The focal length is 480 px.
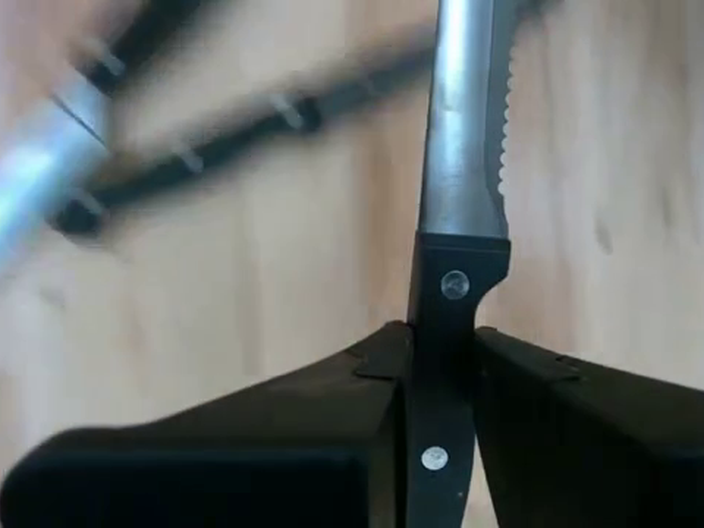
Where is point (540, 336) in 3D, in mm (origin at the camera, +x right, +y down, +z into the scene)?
(73, 28, 177)

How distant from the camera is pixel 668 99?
0.17m

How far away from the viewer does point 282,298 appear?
0.18m

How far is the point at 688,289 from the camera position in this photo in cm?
17.2

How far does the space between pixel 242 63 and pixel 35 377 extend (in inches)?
5.67

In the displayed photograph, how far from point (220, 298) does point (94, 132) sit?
7.9 centimetres

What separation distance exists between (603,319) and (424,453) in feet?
0.38

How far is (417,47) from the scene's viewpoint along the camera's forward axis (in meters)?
0.18

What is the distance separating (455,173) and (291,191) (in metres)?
0.10

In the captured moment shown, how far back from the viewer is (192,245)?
0.19 m

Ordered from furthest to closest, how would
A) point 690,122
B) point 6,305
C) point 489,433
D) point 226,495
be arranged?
point 6,305
point 690,122
point 489,433
point 226,495

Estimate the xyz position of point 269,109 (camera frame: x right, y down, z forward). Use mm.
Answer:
(-31, -59, 183)

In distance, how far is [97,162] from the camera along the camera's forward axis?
188mm

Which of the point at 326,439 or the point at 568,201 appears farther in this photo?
the point at 568,201

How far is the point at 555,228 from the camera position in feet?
0.58

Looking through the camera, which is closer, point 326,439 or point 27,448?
point 326,439

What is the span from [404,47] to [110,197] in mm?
125

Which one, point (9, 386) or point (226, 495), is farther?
point (9, 386)

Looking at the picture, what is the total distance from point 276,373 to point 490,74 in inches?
5.24

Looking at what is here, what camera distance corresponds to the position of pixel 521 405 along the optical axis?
0.225 feet

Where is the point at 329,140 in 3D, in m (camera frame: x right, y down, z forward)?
(-0.008, -0.047, 0.182)

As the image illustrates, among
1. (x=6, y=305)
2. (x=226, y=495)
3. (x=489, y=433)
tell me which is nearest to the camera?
(x=226, y=495)

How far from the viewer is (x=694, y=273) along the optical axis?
6.78 inches
